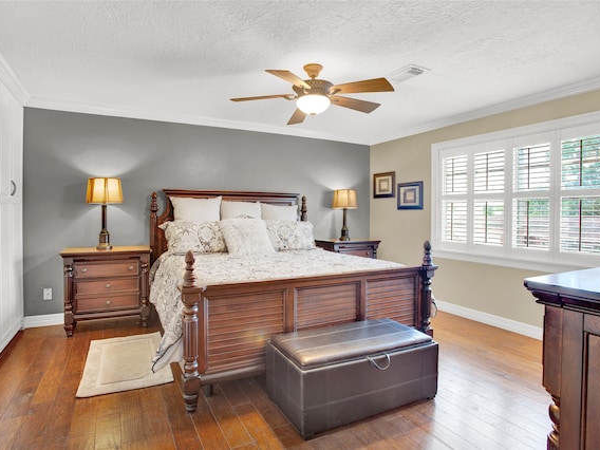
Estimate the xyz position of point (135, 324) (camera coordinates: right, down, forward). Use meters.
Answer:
(-1.79, 1.09, 3.93)

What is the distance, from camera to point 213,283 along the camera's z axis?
2283 millimetres

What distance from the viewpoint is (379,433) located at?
2.05 m

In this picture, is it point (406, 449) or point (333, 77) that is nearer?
point (406, 449)

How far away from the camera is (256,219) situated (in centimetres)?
421

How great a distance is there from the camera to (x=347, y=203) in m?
5.24

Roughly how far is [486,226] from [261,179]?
282cm

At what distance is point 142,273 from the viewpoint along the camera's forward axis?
3799mm

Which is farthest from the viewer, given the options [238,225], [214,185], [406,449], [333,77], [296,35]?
[214,185]

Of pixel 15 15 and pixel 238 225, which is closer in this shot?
pixel 15 15

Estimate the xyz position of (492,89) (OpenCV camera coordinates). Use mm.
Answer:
(1815, -1280, 3483)

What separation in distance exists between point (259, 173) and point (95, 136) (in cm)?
198

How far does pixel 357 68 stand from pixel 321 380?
92.6 inches

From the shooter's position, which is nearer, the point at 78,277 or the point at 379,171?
the point at 78,277

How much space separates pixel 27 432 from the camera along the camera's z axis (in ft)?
6.53

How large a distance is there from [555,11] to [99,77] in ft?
11.2

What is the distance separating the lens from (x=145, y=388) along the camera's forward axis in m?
2.53

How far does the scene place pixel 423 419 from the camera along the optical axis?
2.19 meters

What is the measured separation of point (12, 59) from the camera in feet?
9.18

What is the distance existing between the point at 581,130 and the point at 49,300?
5.54 metres

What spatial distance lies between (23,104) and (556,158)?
209 inches

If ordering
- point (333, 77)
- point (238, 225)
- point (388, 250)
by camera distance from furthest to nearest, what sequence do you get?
1. point (388, 250)
2. point (238, 225)
3. point (333, 77)

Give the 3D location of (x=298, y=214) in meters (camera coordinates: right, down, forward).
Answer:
(-0.03, -0.14, 5.19)
